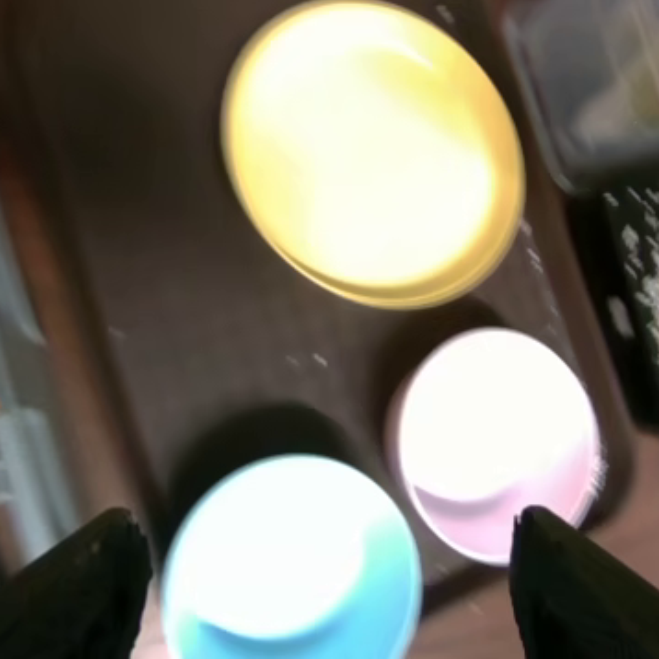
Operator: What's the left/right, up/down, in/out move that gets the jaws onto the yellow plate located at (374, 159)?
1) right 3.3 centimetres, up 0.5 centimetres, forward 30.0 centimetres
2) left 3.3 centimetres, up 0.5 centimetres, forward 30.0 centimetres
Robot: 1
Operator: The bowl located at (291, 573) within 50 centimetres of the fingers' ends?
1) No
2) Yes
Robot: 2
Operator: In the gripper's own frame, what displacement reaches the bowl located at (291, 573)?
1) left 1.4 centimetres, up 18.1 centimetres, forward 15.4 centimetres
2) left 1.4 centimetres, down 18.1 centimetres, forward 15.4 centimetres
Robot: 2
